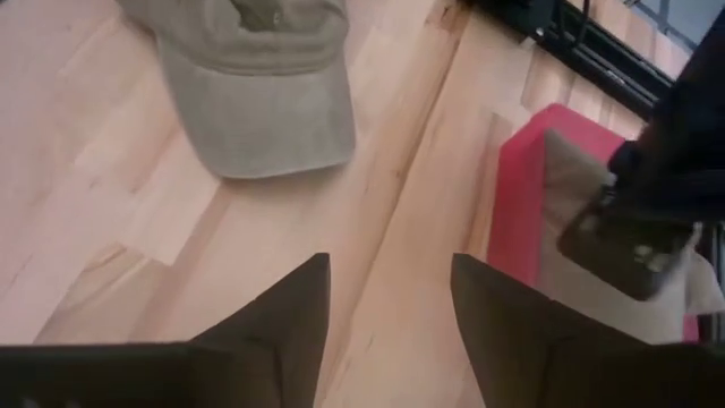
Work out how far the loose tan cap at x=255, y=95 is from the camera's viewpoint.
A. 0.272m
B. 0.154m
A

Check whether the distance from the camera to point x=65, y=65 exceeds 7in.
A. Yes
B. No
A

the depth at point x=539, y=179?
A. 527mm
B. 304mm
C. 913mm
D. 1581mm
B

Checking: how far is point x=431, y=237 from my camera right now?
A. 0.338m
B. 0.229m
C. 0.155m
A

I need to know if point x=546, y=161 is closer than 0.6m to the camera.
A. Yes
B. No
A

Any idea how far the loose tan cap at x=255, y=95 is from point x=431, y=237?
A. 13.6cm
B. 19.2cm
B

